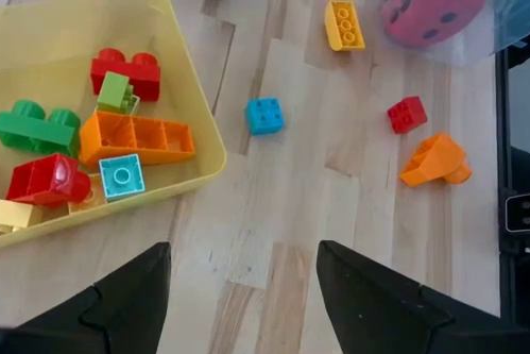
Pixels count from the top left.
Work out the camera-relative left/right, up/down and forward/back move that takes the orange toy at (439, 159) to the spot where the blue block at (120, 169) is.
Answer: 32.6 centimetres to the left, 1.7 centimetres down, 8.8 centimetres back
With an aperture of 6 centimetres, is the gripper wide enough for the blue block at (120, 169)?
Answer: yes
